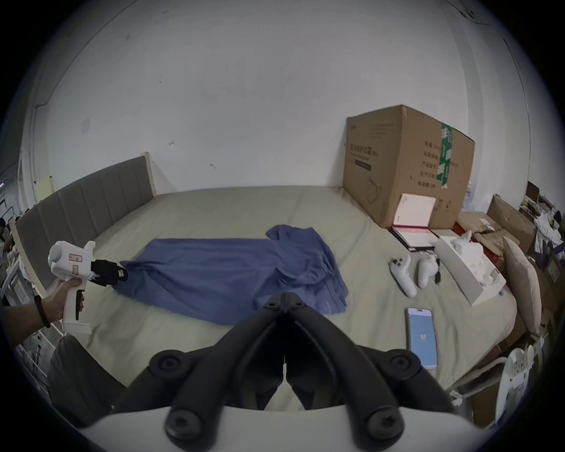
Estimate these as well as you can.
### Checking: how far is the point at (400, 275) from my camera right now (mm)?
I'd say 352 millimeters.

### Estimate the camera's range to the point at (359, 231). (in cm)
Close to 58.2 centimeters.

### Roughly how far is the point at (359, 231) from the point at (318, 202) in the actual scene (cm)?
Roughly 30.0 centimeters.

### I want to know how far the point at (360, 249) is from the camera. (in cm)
48.4 centimeters.

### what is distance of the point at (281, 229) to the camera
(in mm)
Somewhere near 554 millimeters.

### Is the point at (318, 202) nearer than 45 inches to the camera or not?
yes

